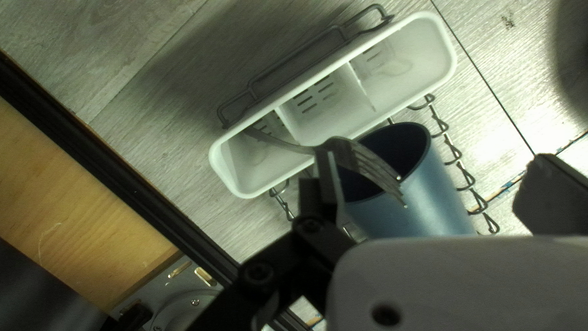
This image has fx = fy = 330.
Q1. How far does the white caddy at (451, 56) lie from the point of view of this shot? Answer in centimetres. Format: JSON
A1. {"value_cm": 19.9}

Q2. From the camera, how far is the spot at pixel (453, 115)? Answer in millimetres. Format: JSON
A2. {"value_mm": 309}

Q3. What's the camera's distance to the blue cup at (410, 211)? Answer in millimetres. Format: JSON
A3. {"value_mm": 227}

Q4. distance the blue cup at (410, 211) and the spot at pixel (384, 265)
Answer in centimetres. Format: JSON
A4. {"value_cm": 16.5}

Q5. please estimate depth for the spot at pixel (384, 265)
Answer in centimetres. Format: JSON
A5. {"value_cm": 7.4}

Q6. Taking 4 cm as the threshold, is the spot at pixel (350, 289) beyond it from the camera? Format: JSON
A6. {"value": true}

